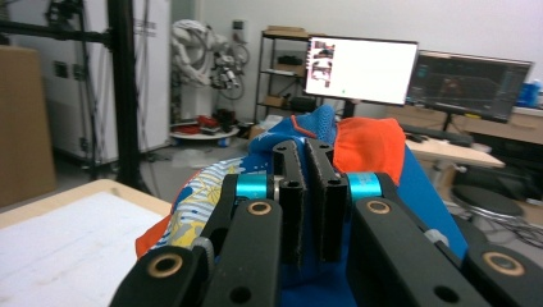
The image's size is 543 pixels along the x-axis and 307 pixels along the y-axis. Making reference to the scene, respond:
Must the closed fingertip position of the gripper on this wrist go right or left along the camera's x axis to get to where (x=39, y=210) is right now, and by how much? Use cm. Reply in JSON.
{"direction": "left", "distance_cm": 49.4}

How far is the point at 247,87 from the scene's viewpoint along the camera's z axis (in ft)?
11.18

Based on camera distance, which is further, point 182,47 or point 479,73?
point 182,47

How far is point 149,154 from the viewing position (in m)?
2.50

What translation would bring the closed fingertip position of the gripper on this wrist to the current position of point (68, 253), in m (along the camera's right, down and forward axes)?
(-0.349, 0.163, 0.350)

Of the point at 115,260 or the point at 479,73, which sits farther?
the point at 479,73

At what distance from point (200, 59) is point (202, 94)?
1.200 ft

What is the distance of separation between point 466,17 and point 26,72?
3.27 meters

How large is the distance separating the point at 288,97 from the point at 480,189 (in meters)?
2.11

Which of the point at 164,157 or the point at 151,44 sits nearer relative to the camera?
the point at 151,44

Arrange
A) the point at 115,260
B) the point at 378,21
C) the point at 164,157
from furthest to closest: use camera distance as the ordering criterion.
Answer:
the point at 378,21, the point at 164,157, the point at 115,260

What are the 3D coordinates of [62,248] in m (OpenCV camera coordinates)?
(-0.358, 0.164, 0.472)

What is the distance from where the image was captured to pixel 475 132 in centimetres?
212.1

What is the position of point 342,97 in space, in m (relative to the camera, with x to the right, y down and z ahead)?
(0.436, -0.338, 1.708)

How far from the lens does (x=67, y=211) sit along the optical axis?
0.57 m

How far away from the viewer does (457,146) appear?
150.7 cm

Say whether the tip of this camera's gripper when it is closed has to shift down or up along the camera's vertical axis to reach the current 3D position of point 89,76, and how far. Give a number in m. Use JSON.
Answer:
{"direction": "up", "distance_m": 0.340}

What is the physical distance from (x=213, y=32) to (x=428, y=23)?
2.15m

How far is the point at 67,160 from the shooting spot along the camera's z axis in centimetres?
210.8

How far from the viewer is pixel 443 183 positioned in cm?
203.4

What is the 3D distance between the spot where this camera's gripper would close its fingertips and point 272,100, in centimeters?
313.7

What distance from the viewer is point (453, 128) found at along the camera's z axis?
72.19 inches

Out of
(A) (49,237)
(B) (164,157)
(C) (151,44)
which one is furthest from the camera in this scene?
(B) (164,157)

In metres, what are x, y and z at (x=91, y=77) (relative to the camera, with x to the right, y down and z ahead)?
(-0.789, -0.331, 1.210)

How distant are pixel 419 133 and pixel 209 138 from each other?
1935 millimetres

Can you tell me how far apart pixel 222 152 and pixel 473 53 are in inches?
97.38

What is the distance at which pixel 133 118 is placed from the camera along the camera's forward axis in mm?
1358
